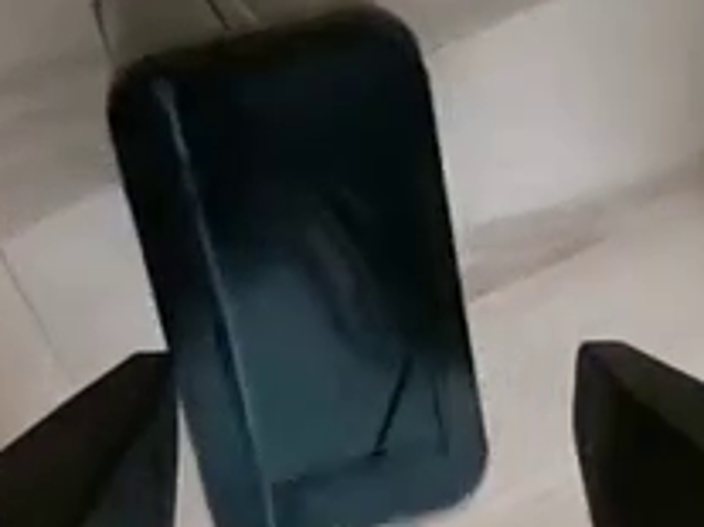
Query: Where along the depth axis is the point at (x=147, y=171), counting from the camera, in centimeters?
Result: I'd estimate 10.3 centimeters.
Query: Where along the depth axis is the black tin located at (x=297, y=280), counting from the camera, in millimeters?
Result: 109 millimeters, roughly.
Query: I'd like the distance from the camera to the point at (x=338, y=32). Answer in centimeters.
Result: About 10.3 centimeters from the camera.
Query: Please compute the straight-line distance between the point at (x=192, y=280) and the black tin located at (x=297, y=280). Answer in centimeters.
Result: ~1.0 centimeters
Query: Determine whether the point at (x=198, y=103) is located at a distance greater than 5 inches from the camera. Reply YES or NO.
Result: NO.
